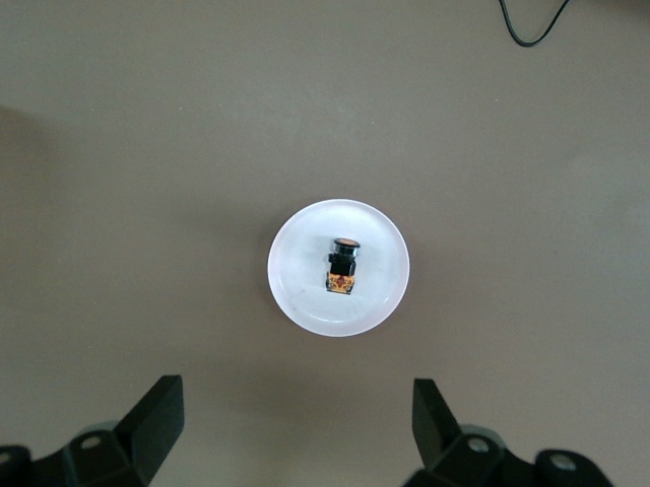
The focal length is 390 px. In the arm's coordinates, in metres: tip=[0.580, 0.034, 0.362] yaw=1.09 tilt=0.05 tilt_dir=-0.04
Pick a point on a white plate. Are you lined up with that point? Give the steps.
White plate: pixel (303, 244)
Going straight down, the gripper lands at: (310, 245)
Gap right in the image: about -0.009 m
Gap up in the image: about 0.003 m
Image right, in the arm's axes = (cos(yaw), sin(yaw)) = (cos(1.09), sin(1.09)) = (0.462, 0.887)
Image up, in the arm's axes = (-sin(yaw), cos(yaw)) = (-0.887, 0.462)
Move = gap right * image right + gap up * image up = -0.009 * (0.462, 0.887) + 0.003 * (-0.887, 0.462) = (-0.007, -0.007) m
Goal = tip + move = (0.580, 0.034) + (-0.007, -0.007) = (0.573, 0.027) m
Distance to move = sqrt((-0.007)^2 + (-0.007)^2) = 0.010 m
Lined up (within 0.02 m)? 0.010 < 0.02, so yes
